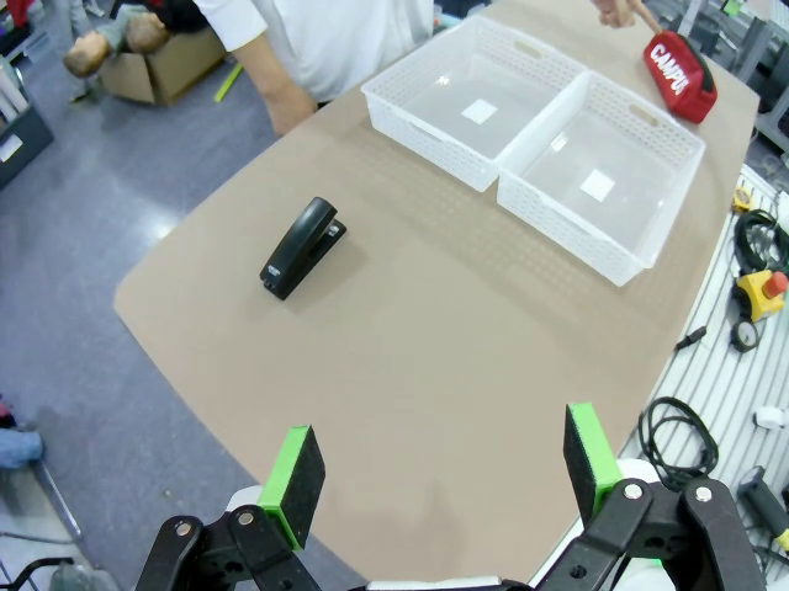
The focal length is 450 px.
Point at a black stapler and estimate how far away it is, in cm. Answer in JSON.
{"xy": [316, 230], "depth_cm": 48.7}
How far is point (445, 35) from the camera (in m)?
0.61
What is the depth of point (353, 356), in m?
0.48
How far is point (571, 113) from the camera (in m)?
0.61
